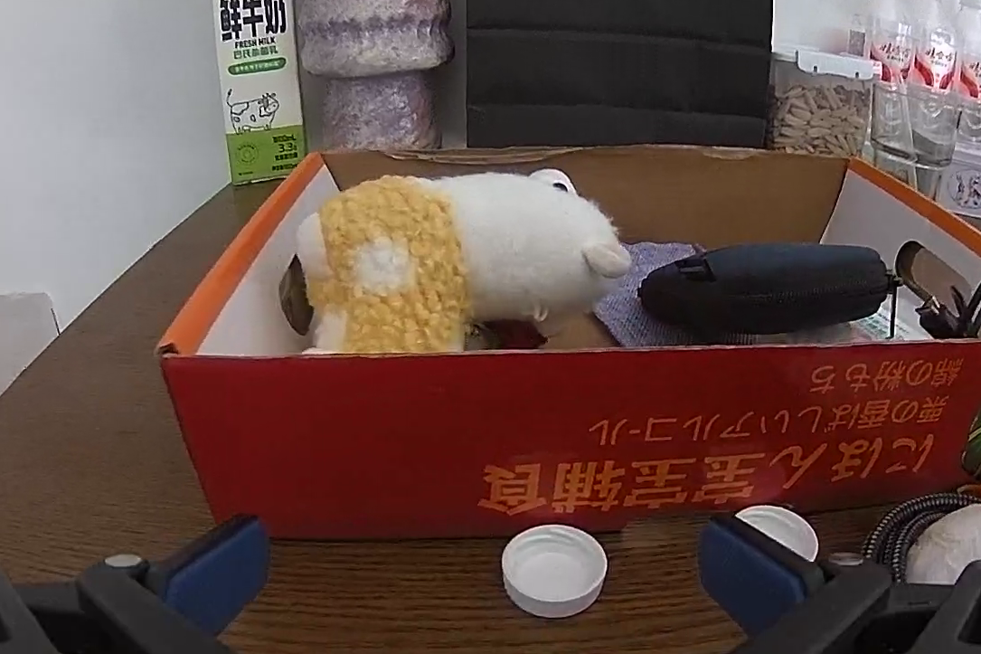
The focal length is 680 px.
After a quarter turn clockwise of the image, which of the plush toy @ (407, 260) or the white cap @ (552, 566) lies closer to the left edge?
the white cap
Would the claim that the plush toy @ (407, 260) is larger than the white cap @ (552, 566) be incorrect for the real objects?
no
